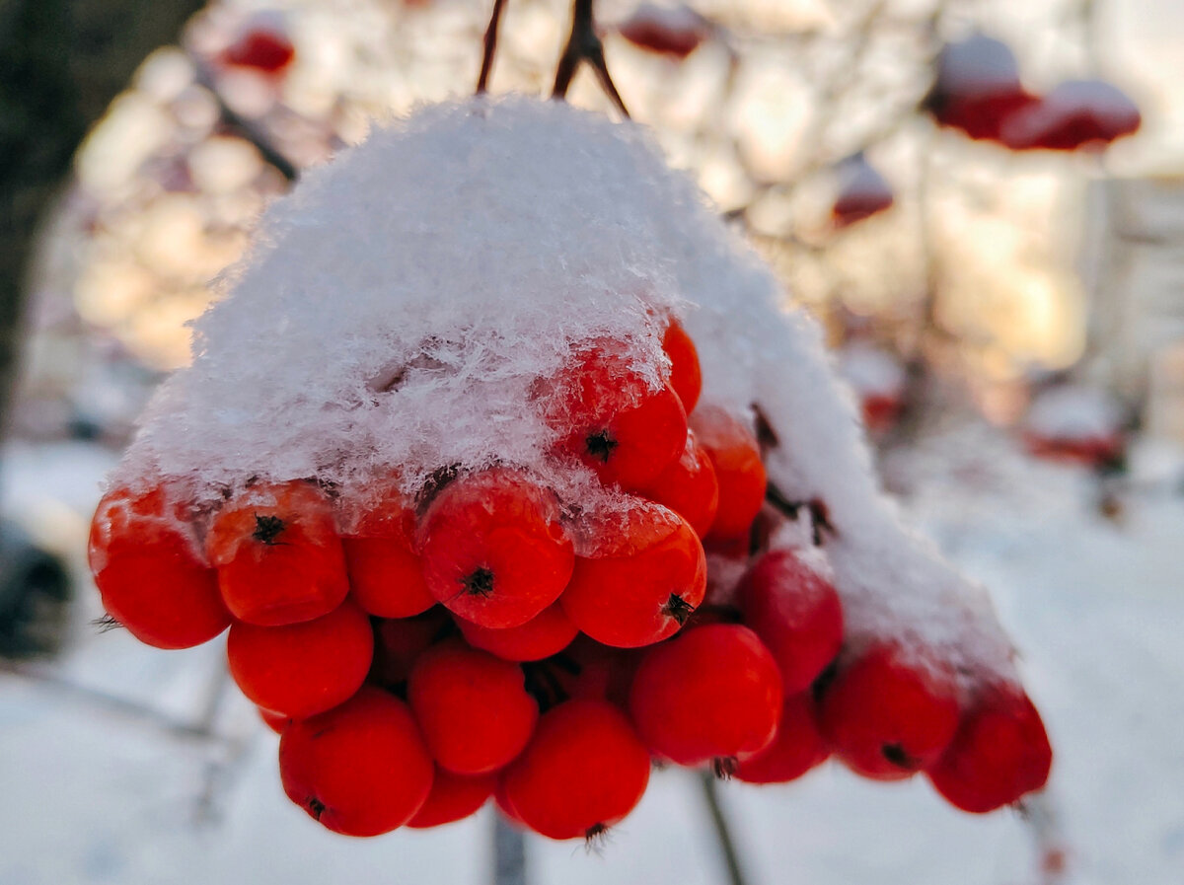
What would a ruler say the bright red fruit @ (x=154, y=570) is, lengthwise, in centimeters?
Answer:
1.0 centimeters
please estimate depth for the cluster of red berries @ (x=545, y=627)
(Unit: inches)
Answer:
2.3 inches
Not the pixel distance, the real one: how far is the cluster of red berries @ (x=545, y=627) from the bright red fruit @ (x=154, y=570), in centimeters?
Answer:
2.3 centimeters
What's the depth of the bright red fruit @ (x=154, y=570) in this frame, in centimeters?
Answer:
5.3 centimeters
